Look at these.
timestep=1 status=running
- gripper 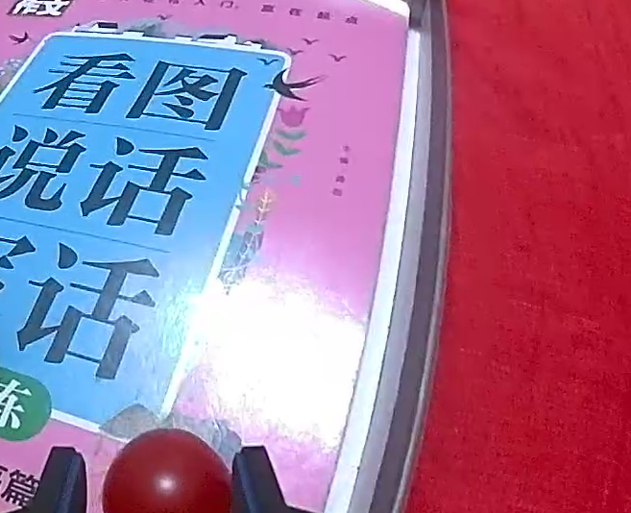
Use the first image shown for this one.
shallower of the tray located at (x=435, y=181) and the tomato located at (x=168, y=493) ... The tomato
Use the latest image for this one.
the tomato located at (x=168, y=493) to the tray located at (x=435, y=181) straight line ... 12 centimetres
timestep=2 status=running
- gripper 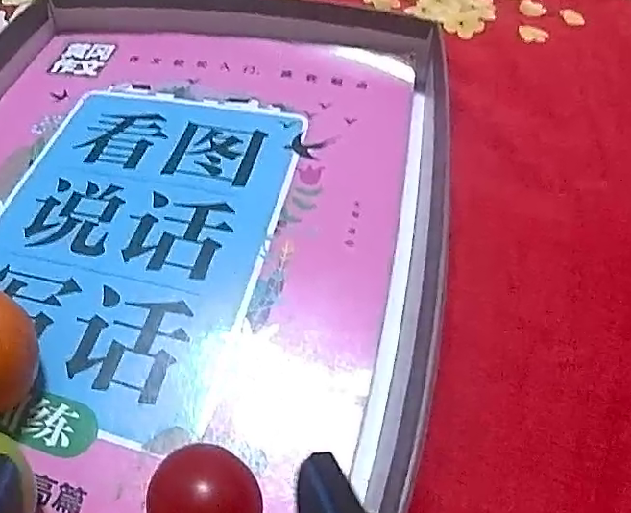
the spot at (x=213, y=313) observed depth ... 20 centimetres
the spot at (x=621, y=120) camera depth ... 28 centimetres
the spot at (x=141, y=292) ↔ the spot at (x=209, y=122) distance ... 10 centimetres
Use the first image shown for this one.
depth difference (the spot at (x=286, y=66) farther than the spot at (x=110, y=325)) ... 7 centimetres
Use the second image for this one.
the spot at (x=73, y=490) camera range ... 16 centimetres
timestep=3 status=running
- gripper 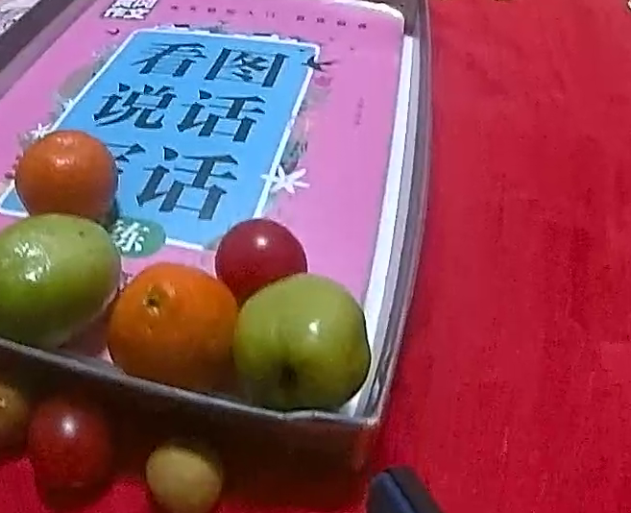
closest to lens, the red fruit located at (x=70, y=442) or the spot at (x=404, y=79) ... The red fruit located at (x=70, y=442)
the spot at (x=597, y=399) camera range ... 19 centimetres
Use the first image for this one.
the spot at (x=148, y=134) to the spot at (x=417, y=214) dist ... 10 centimetres
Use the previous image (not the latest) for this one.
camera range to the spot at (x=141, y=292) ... 20 centimetres
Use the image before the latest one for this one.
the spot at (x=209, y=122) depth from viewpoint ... 27 centimetres
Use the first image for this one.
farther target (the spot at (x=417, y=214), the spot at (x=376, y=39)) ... The spot at (x=376, y=39)
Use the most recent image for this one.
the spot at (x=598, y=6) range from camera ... 39 centimetres
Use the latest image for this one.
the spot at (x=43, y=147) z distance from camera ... 21 centimetres
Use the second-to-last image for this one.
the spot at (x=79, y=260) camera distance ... 21 centimetres
